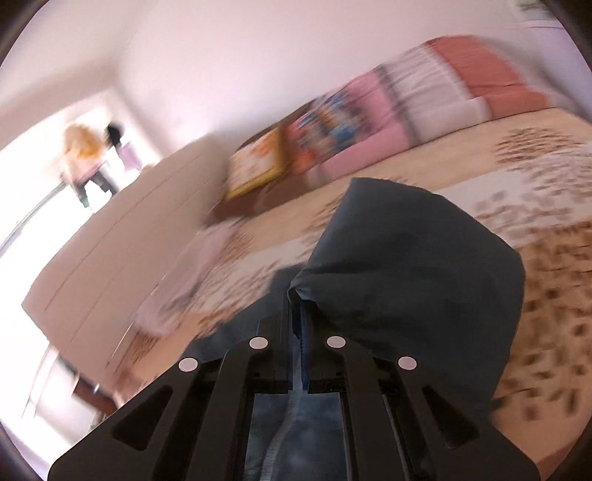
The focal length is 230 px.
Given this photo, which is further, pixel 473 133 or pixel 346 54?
pixel 346 54

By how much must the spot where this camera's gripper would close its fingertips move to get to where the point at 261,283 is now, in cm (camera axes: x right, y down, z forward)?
(-9.1, 7.3, 50.9)

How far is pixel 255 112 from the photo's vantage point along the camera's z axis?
1.380 m

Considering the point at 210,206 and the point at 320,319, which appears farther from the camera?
the point at 210,206

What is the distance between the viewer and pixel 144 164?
1.703 metres

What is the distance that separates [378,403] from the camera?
0.048m

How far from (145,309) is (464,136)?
55.96 inches

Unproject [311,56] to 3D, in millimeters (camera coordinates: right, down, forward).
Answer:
(108, -1126, 1024)

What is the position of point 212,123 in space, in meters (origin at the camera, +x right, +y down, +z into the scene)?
(-0.623, -0.935, 1.517)

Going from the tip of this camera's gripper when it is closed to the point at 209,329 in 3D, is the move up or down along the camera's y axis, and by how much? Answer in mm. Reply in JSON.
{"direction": "down", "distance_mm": 213}

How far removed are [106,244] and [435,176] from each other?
4.654 ft

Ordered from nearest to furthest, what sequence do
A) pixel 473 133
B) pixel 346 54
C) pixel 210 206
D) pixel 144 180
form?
pixel 473 133, pixel 346 54, pixel 144 180, pixel 210 206

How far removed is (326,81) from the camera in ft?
3.648

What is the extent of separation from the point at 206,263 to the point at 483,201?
3.315 ft

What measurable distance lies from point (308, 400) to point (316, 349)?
28.5cm

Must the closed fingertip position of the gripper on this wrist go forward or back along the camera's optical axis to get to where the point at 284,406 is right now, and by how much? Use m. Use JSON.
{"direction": "forward", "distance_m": 0.166}

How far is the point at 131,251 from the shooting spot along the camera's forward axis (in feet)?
3.299

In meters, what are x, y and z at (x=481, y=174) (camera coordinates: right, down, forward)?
(0.460, -0.171, 0.399)

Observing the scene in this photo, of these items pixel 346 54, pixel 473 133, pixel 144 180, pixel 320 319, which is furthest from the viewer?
pixel 144 180

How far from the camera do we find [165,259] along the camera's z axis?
114.3cm

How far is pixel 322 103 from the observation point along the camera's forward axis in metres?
0.988

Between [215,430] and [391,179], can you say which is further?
[391,179]

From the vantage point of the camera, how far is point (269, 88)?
123.8cm

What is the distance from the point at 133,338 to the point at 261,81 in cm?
166.1

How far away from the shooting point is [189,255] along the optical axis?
40.88 inches

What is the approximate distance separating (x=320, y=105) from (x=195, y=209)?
99.1 cm

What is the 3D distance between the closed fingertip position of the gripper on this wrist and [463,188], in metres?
0.516
